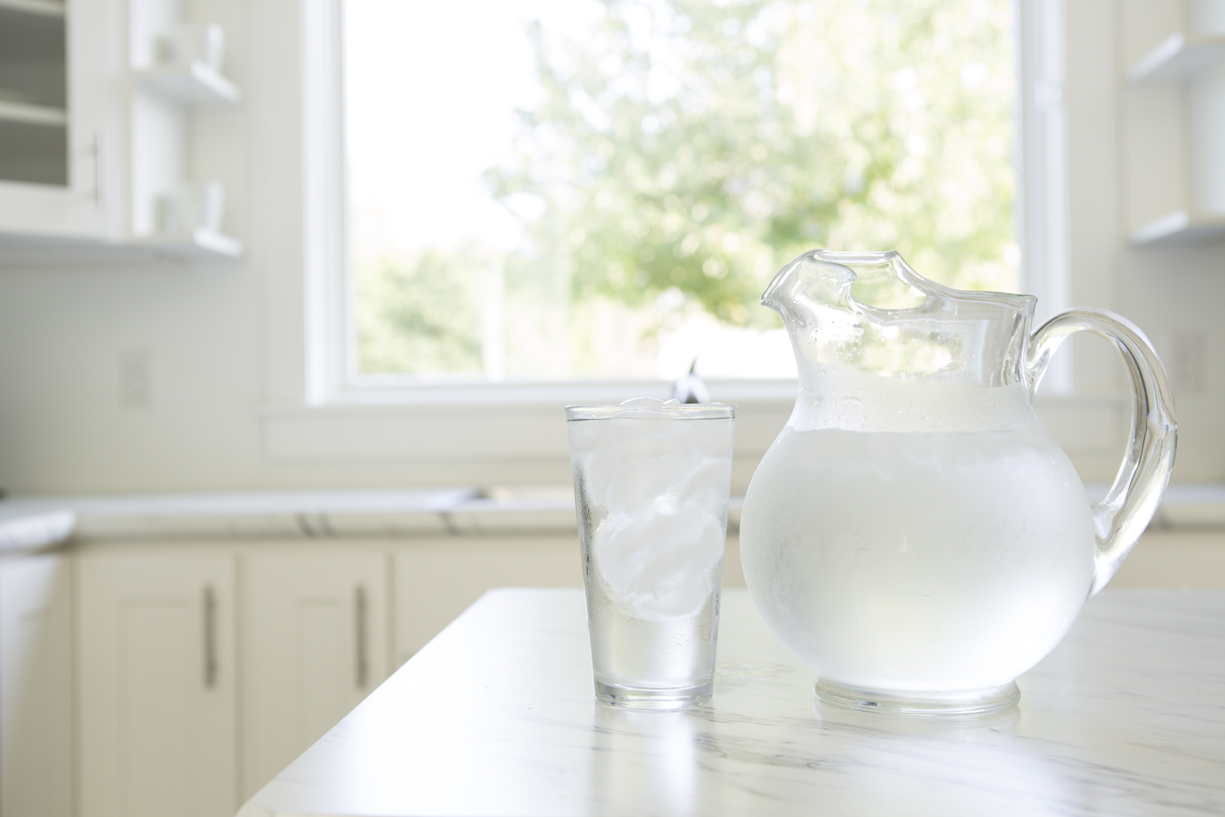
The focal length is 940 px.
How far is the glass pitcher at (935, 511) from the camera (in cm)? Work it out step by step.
Edge pixels: (894, 251), (894, 713)
Real span ≈ 20.8 cm
Span in pixels = 713 − 251 = 462 px
Depth = focal length × real span ÷ span in pixels = 940 × 20.8 ÷ 462 = 42.3 cm
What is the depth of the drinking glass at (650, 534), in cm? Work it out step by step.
Edge pixels: (650, 399), (650, 708)
Real span ≈ 13.9 cm
Span in pixels = 708 − 399 = 309 px
Depth = focal length × real span ÷ span in pixels = 940 × 13.9 ÷ 309 = 42.3 cm
